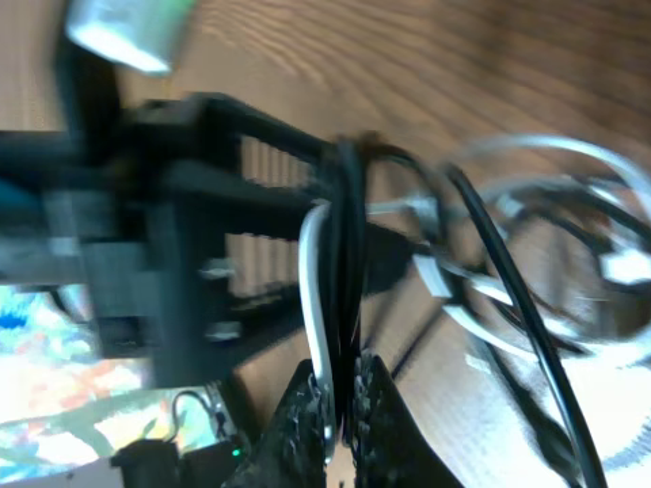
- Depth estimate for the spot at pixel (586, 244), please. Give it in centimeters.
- around 20.5 centimeters
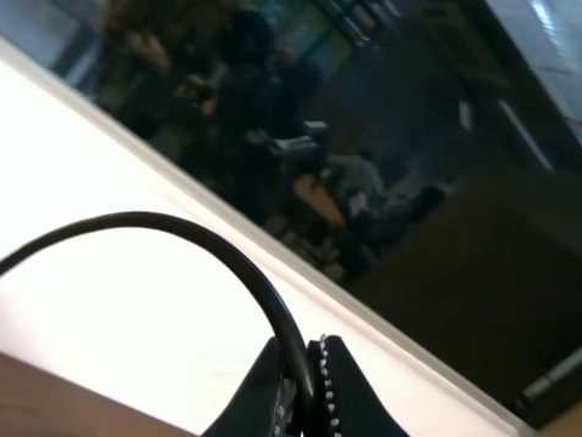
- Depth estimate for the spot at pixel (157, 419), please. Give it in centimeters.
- around 69.0 centimeters
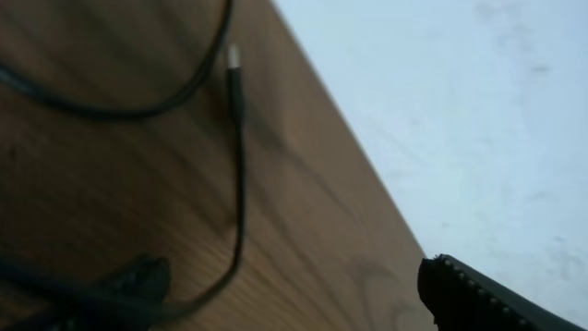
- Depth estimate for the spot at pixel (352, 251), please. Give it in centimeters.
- around 28.7 centimeters
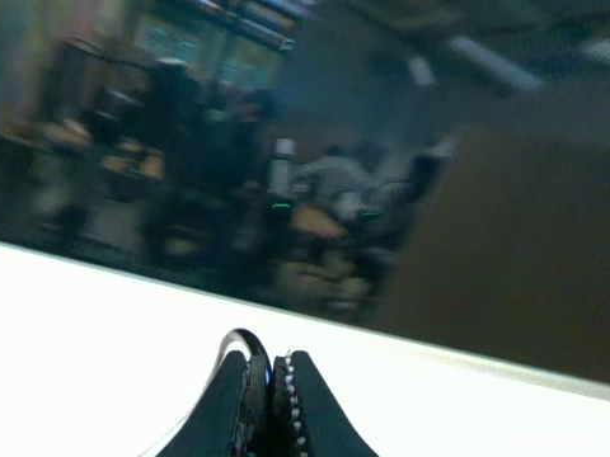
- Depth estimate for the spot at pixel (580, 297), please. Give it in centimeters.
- around 98.9 centimeters
